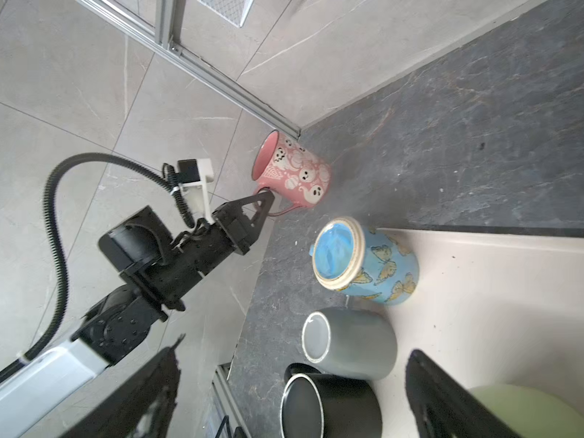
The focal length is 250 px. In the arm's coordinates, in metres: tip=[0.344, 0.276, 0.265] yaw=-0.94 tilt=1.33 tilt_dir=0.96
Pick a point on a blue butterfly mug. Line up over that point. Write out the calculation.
Blue butterfly mug: pixel (364, 265)
Where the gripper would land: (495, 395)
Error right in the picture: about -0.054 m
Error up in the picture: about 0.111 m
Picture right, in the arm's axes = (cos(yaw), sin(yaw)) = (cos(-0.94), sin(-0.94)) = (0.590, -0.808)
Picture up, in the arm's axes = (-sin(yaw), cos(yaw)) = (0.808, 0.590)
Move = error right * picture right + error up * picture up = -0.054 * (0.590, -0.808) + 0.111 * (0.808, 0.590) = (0.058, 0.109) m
Goal = tip + move = (0.344, 0.276) + (0.058, 0.109) = (0.402, 0.385) m
Distance to move = sqrt(0.058^2 + 0.109^2) = 0.123 m
Lined up before the move (within 0.02 m)? 0.123 >= 0.02, so no
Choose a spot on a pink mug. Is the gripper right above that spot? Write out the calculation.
Pink mug: pixel (289, 171)
Where the gripper would land: (495, 395)
Error right in the picture: about -0.120 m
Error up in the picture: about 0.286 m
Picture right, in the arm's axes = (cos(yaw), sin(yaw)) = (cos(-0.94), sin(-0.94)) = (0.590, -0.808)
Picture up, in the arm's axes = (-sin(yaw), cos(yaw)) = (0.808, 0.590)
Move = error right * picture right + error up * picture up = -0.120 * (0.590, -0.808) + 0.286 * (0.808, 0.590) = (0.160, 0.266) m
Goal = tip + move = (0.344, 0.276) + (0.160, 0.266) = (0.504, 0.542) m
Distance to move = sqrt(0.160^2 + 0.266^2) = 0.310 m
Lined up (within 0.02 m)? 0.310 >= 0.02, so no
